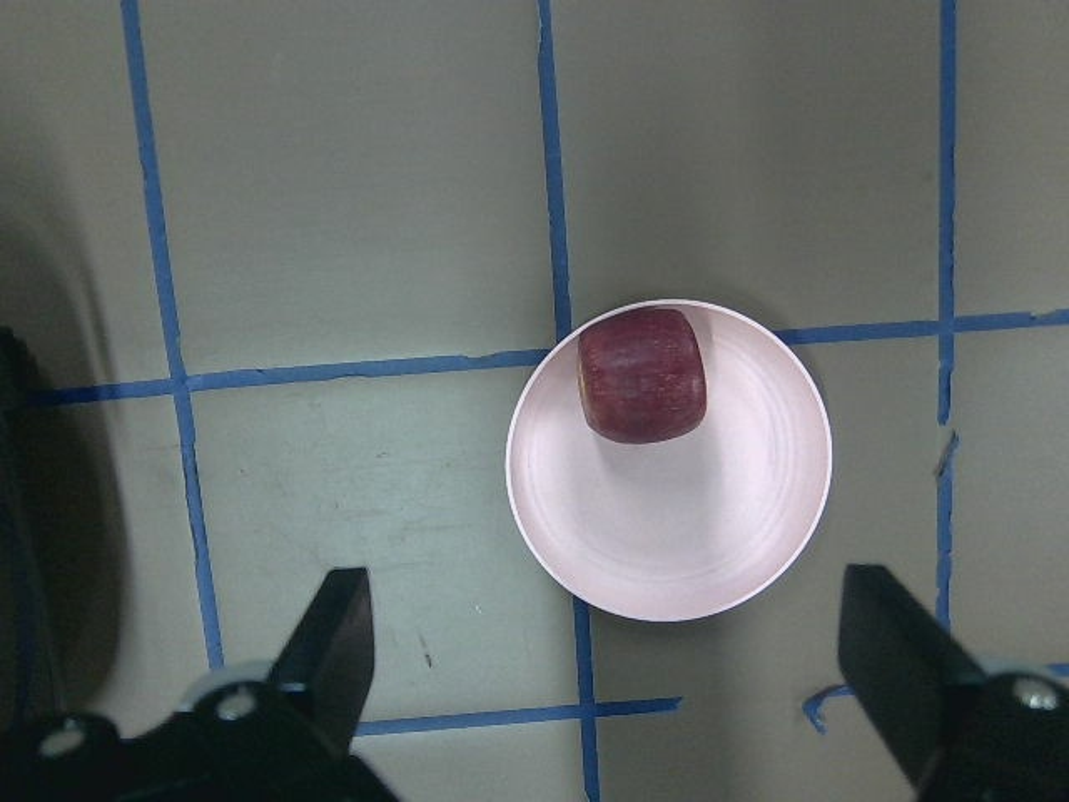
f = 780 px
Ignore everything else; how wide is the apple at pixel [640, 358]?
0.066 metres
